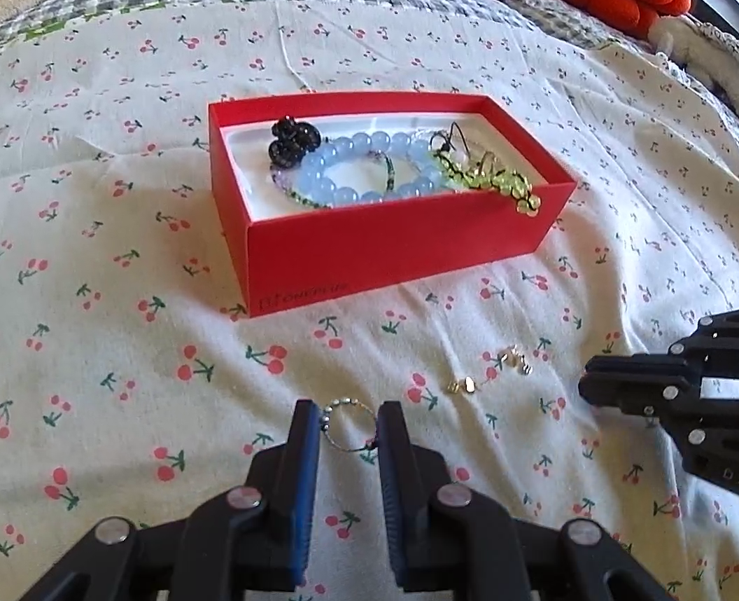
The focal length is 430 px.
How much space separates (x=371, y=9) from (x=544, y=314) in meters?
0.34

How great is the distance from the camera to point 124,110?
233 millimetres

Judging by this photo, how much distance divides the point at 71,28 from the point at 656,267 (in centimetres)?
52.3

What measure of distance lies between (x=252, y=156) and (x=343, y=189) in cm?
5.1

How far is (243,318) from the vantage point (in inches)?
7.26

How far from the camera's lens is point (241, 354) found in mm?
173

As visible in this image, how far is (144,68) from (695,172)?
0.56 m

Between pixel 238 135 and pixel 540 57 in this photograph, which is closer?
pixel 238 135

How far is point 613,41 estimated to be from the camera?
1.582 ft

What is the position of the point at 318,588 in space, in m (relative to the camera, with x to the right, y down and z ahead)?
(-0.016, 0.100, 0.125)

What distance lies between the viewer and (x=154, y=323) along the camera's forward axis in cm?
16.3

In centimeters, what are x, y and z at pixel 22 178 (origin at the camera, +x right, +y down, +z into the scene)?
(-21.5, -7.8, 19.6)

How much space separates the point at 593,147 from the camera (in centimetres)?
36.2

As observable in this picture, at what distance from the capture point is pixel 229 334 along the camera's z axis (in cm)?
17.6

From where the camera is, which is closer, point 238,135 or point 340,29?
point 238,135

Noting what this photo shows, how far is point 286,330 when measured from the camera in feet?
0.61

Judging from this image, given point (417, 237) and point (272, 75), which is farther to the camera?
point (272, 75)

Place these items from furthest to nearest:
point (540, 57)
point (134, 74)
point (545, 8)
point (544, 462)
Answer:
point (545, 8)
point (540, 57)
point (134, 74)
point (544, 462)

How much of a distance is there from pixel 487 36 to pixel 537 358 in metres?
0.40

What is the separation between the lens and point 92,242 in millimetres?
177

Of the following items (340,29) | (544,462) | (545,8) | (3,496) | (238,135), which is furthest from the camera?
(545,8)

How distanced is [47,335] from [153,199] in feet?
0.30

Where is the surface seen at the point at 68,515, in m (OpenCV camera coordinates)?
(-0.110, 0.079, 0.115)
